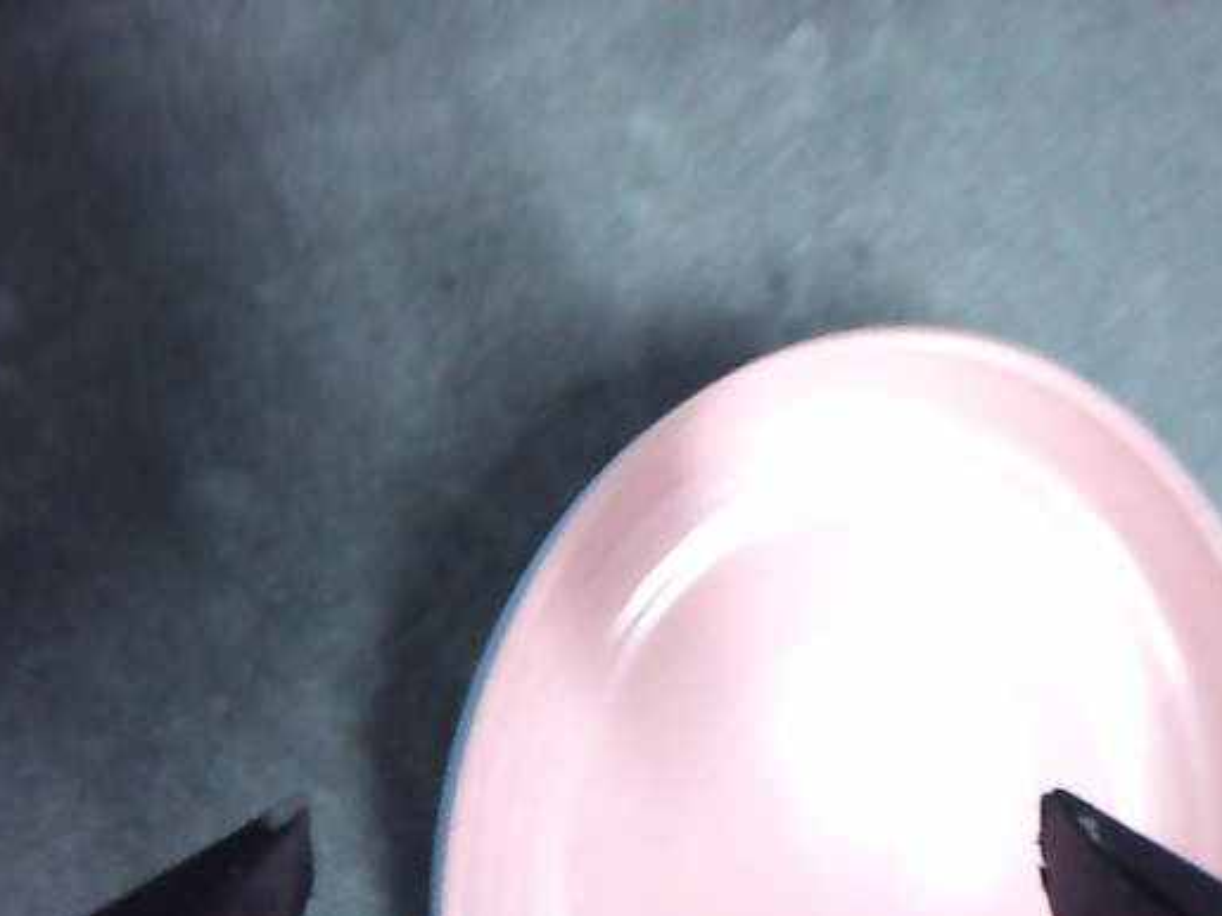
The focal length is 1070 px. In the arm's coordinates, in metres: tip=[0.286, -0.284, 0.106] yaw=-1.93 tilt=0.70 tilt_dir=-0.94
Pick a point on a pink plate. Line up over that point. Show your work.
Pink plate: at (893, 587)
Where the gripper would land: (517, 822)
Error right in the picture ≈ 0.085 m
Error up in the picture ≈ 0.048 m
Picture right, in the arm's axes = (cos(yaw), sin(yaw)) = (cos(-1.93), sin(-1.93)) = (-0.352, -0.936)
Picture up, in the arm's axes = (-sin(yaw), cos(yaw)) = (0.936, -0.352)
Move = error right × picture right + error up × picture up = 0.085 × (-0.352, -0.936) + 0.048 × (0.936, -0.352) = (0.015, -0.096) m
New position = tip + move = (0.286, -0.284) + (0.015, -0.096) = (0.301, -0.380) m
Distance to move = √(0.015² + (-0.096)²) = 0.097 m
Lined up to begin with (within 0.02 m)? 0.097 ≥ 0.02, so no
